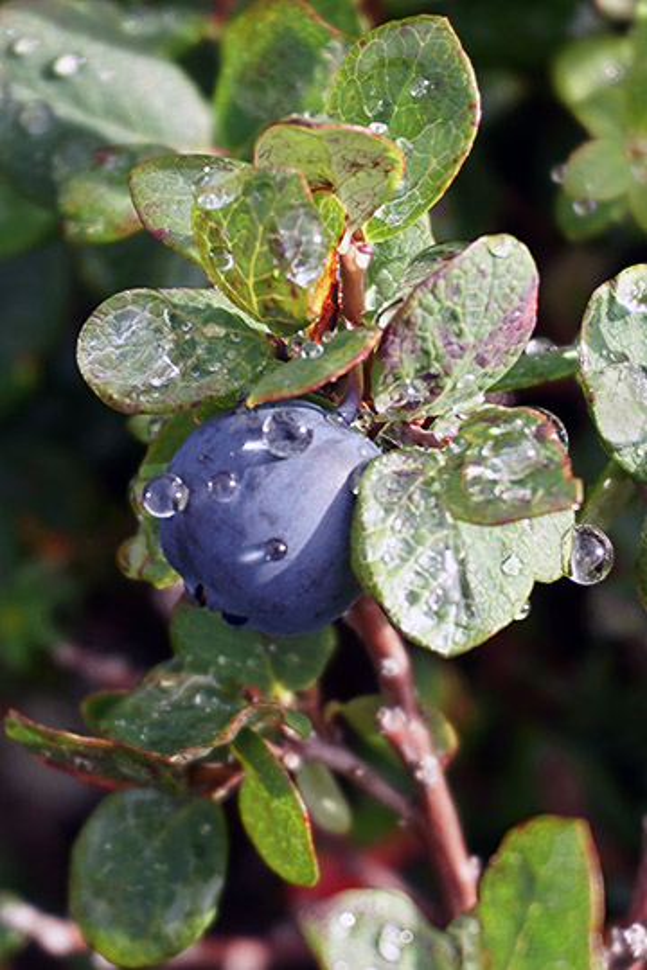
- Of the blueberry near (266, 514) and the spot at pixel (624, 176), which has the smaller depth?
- the blueberry near (266, 514)
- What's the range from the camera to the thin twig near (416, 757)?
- 3.4 inches
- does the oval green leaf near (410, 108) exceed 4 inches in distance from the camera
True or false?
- false
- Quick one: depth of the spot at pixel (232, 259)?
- 2.8 inches
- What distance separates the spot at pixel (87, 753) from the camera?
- 3.2 inches
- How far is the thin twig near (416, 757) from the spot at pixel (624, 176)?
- 1.6 inches
